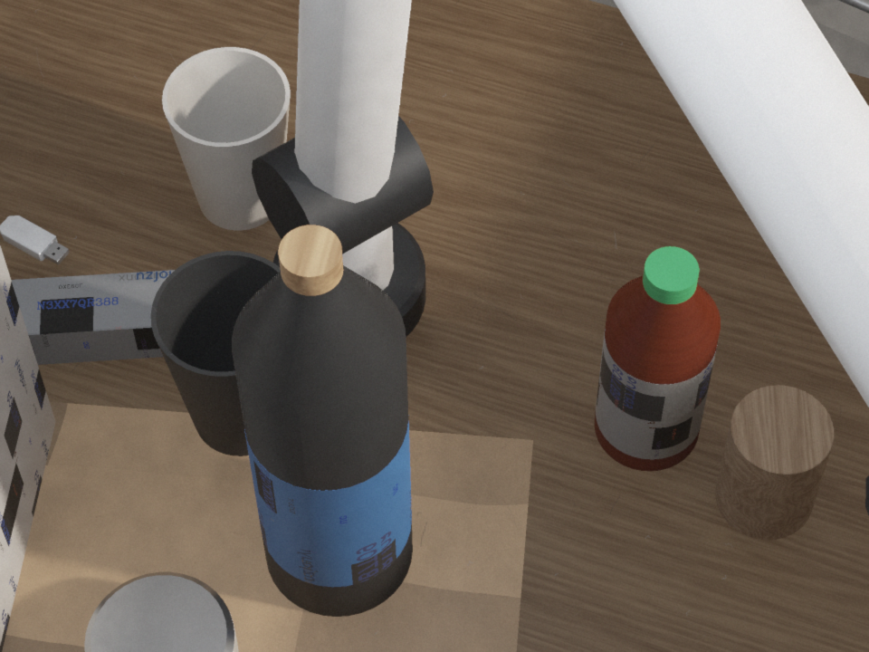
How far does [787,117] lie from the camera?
0.73 meters

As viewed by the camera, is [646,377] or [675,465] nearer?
[646,377]

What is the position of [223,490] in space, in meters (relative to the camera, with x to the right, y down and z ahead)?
(-0.129, 0.100, 1.260)

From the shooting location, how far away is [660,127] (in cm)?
141.2

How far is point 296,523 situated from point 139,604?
121mm

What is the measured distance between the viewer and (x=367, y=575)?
1.18 metres

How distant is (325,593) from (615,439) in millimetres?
202

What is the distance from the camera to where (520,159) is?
139.8 centimetres

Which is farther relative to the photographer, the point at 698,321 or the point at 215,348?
the point at 215,348

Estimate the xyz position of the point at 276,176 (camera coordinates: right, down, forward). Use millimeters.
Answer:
(-91, -87, 1197)

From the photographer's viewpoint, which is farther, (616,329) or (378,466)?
(616,329)

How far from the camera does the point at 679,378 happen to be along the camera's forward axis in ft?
3.86

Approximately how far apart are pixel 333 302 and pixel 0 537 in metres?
0.30

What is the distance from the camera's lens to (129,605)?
3.872 feet

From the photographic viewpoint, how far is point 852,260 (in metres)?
0.73

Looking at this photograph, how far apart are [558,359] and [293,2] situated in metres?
0.35

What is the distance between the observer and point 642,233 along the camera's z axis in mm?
1364

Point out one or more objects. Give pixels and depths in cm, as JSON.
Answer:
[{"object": "plug", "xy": [33, 239], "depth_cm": 135.3}, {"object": "cup", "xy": [227, 113], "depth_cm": 135.6}]
